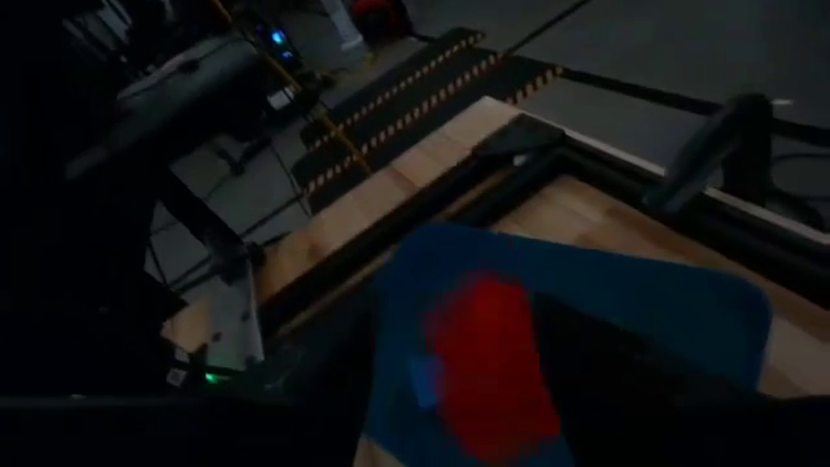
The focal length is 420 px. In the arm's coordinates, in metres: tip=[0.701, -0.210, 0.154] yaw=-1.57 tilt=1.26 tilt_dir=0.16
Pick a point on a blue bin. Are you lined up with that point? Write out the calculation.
Blue bin: at (675, 311)
Going straight down, the gripper lands at: (559, 449)
Offset right in the image: about 0.062 m
Offset up in the image: about 0.045 m
Image right, in the arm's axes = (cos(yaw), sin(yaw)) = (cos(-1.57), sin(-1.57)) = (0.001, -1.000)
Image up, in the arm's axes = (-sin(yaw), cos(yaw)) = (1.000, 0.001)
Move = offset right * image right + offset up * image up = 0.062 * (0.001, -1.000) + 0.045 * (1.000, 0.001) = (0.045, -0.062) m
Target = tip + move = (0.701, -0.210) + (0.045, -0.062) = (0.746, -0.272) m
Distance to move = sqrt(0.045^2 + (-0.062)^2) = 0.077 m
Lined up (within 0.02 m)? 0.077 >= 0.02, so no
